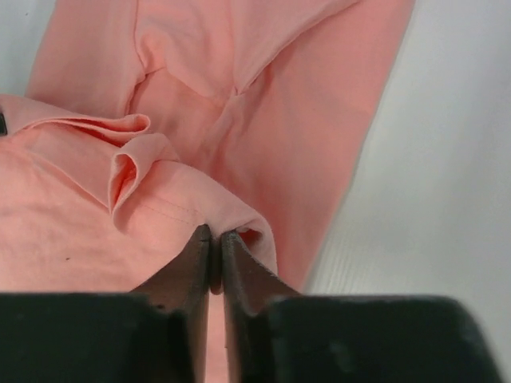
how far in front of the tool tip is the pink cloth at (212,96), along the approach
Approx. 10.9 cm.
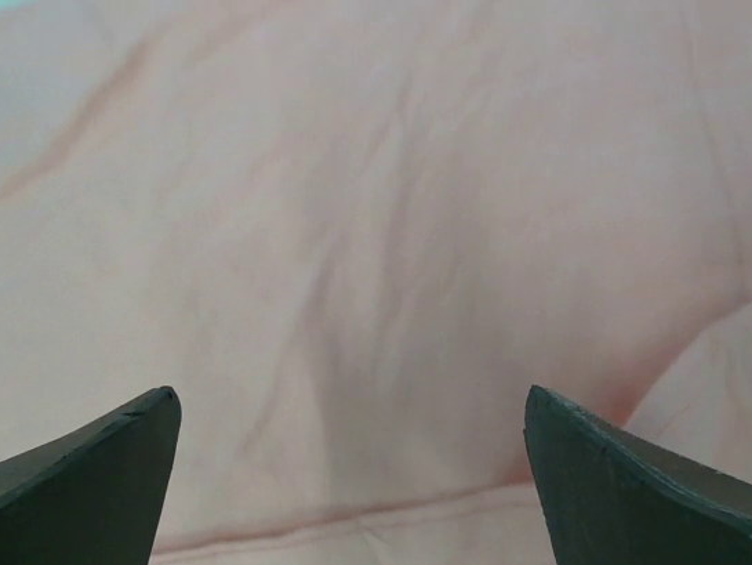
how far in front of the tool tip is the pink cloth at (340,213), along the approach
Approx. 8.9 cm.
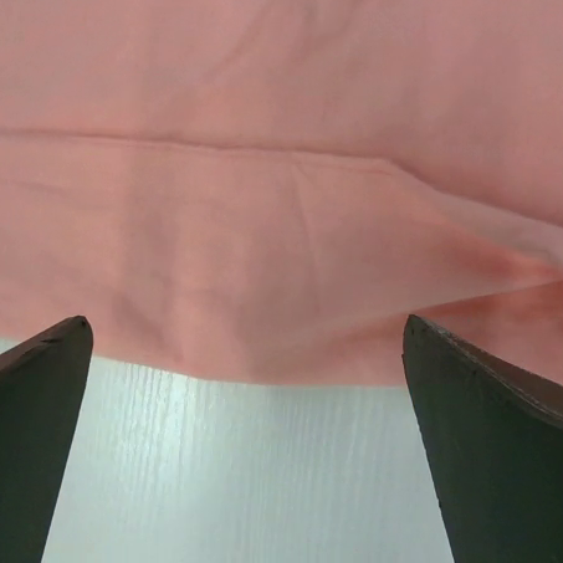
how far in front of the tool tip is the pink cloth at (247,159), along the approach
Approx. 9.5 cm.
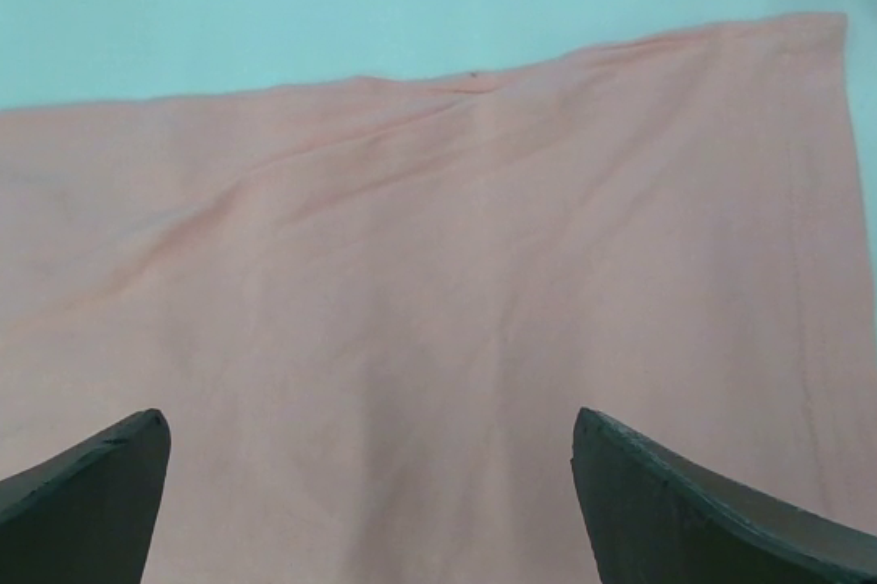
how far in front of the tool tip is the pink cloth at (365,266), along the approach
Approx. 10.6 cm.
